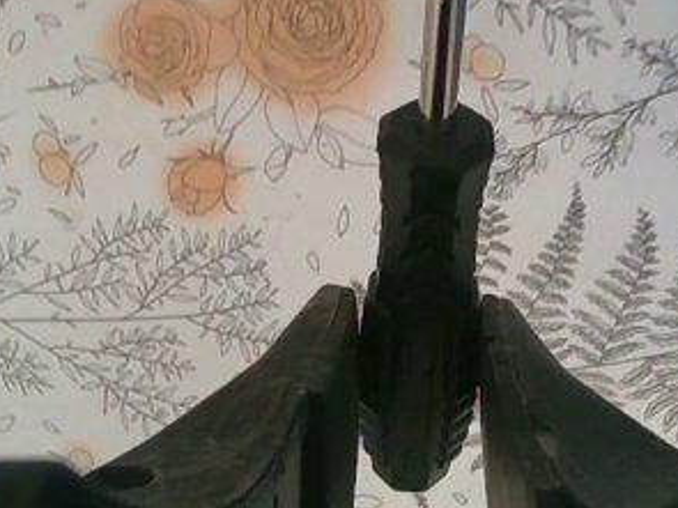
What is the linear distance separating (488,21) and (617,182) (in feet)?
0.174

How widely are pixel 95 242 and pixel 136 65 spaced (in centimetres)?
5.6

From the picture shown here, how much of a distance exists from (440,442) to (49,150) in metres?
0.168

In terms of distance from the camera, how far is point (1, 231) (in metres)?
0.282

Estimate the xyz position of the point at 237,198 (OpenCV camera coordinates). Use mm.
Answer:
(-28, -16, 257)

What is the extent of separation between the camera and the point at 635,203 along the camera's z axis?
0.748 feet

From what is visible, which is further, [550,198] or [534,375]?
[550,198]

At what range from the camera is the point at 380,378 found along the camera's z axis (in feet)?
0.463

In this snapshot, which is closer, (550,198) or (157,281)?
(550,198)

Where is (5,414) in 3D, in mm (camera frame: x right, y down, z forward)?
(-108, 52, 306)

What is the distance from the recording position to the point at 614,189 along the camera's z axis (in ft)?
0.749

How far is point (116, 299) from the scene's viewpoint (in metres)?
0.280

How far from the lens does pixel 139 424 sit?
293mm

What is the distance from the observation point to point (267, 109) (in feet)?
0.806

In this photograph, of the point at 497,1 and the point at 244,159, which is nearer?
the point at 497,1

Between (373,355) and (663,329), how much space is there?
0.128 meters

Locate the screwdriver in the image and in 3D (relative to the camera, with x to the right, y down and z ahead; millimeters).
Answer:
[449, 58], at (15, -26, 117)

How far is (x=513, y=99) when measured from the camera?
22.7 centimetres
